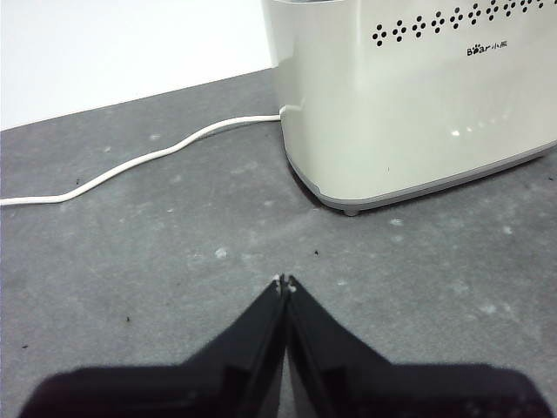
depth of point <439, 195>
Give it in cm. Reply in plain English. From the lens, point <439, 195> is about 34.6 centimetres away.
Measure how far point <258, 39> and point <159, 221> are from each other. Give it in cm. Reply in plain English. Going straight from point <258, 39> to point <159, 221> covers 47.4 centimetres.
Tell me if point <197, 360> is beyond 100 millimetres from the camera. Nope
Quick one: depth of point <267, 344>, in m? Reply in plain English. Point <267, 344> appears at a camera distance of 0.092 metres.
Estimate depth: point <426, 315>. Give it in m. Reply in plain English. The z-distance from the camera to point <426, 315> is 0.249 metres.
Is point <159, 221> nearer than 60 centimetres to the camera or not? Yep
